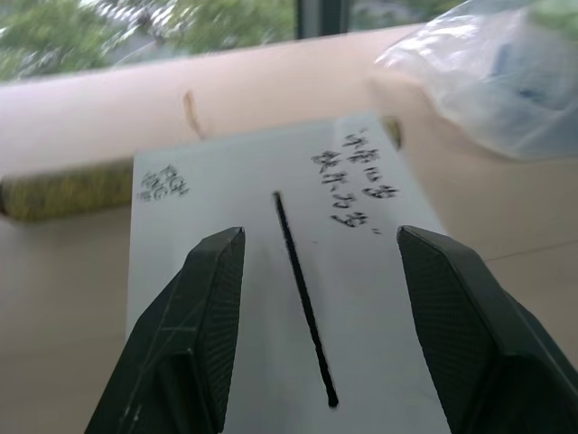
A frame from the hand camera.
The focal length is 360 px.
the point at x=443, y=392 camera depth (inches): 2.9
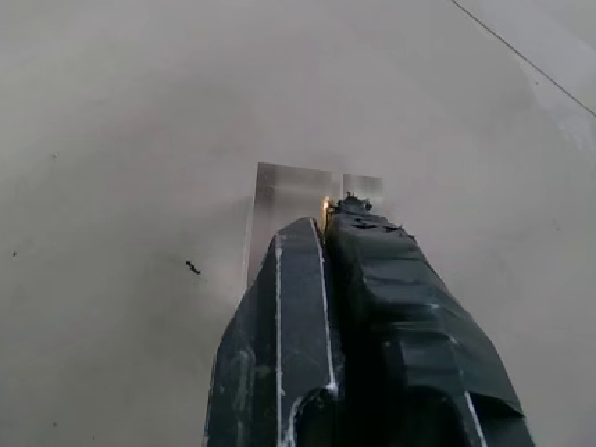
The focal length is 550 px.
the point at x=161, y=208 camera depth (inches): 4.6
